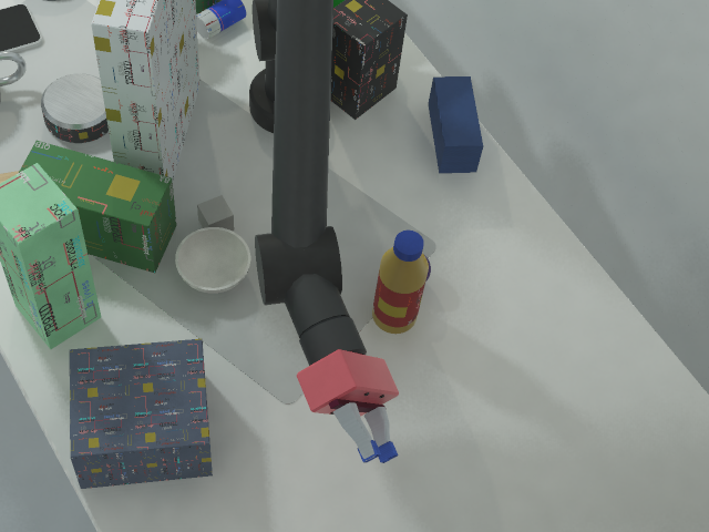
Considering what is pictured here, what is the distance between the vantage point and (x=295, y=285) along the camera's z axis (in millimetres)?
1123

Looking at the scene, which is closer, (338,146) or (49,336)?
(49,336)

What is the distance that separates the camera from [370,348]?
1299 millimetres

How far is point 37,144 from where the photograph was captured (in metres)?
1.29

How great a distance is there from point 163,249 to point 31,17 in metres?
0.39

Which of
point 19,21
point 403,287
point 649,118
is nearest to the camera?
point 403,287

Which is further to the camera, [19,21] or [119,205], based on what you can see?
[19,21]

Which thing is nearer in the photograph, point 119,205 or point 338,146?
point 119,205

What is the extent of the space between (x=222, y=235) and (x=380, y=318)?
0.20 meters

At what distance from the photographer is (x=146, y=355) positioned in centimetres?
118.4

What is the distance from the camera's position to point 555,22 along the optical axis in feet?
4.81

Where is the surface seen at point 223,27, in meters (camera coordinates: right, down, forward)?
(-0.167, -0.303, 1.509)

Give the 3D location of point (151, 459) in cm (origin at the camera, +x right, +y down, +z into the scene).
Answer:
(-19.7, 18.7, 115.1)

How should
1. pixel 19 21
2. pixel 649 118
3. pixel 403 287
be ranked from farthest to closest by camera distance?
pixel 19 21
pixel 649 118
pixel 403 287

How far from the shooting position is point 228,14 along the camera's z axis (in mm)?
1507

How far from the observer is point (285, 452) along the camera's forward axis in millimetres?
1227

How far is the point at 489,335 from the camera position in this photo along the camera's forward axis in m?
1.32

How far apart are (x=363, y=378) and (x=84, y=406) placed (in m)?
0.28

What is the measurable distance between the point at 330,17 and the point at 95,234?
14.76 inches

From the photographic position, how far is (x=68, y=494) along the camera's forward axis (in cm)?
210.7

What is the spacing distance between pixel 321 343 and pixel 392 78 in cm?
48.5

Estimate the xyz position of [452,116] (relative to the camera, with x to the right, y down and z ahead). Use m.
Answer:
(0.117, -0.178, 1.412)

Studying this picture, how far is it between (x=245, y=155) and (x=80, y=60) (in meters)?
0.25
